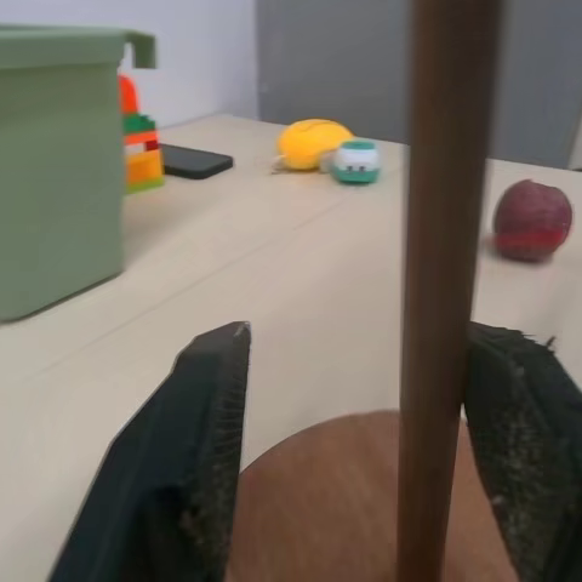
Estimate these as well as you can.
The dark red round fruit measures 50 mm across.
